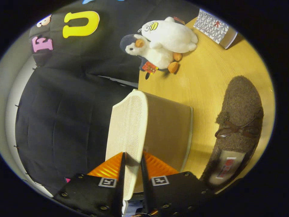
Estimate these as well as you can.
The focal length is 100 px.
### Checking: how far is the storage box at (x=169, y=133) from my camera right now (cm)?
18.4 cm.

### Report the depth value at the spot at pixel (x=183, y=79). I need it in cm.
31.2 cm.

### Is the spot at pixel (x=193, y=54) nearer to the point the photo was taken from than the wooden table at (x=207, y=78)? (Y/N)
N.

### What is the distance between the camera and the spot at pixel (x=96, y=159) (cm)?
77.1 cm.

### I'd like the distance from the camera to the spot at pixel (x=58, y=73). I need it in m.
0.726 m.

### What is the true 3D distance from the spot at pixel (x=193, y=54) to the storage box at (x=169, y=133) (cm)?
30.5 cm.

